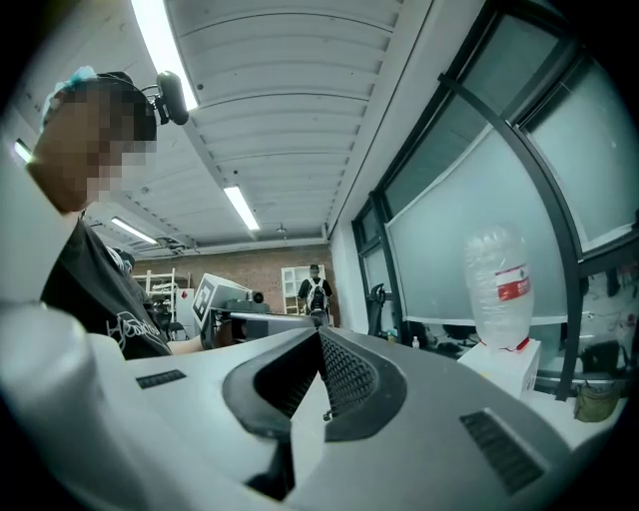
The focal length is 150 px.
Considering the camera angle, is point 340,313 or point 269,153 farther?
point 340,313

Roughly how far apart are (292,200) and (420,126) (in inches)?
87.46

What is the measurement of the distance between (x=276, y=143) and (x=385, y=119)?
123.4 cm

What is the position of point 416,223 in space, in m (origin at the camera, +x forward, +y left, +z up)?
(1.442, -1.051, 0.312)

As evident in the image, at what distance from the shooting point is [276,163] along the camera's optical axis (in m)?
1.822

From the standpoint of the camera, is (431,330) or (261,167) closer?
(431,330)

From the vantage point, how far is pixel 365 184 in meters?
2.089

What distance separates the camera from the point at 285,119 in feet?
4.117

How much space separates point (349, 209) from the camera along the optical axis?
2.779 meters

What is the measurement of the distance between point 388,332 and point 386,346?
241.0 cm

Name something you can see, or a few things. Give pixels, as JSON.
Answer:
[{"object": "dispenser", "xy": [507, 365]}]

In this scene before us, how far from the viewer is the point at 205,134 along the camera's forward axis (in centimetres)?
116.3

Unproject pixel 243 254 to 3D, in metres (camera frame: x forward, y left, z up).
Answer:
(3.675, 1.965, -0.049)

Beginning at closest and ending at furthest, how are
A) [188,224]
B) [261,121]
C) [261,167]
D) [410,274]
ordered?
[261,121] → [410,274] → [261,167] → [188,224]

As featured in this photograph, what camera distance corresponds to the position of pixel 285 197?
2.561 meters

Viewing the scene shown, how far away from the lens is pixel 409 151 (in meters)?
1.359

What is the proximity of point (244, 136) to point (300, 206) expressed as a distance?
167.1 centimetres

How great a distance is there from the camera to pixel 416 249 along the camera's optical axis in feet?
4.847
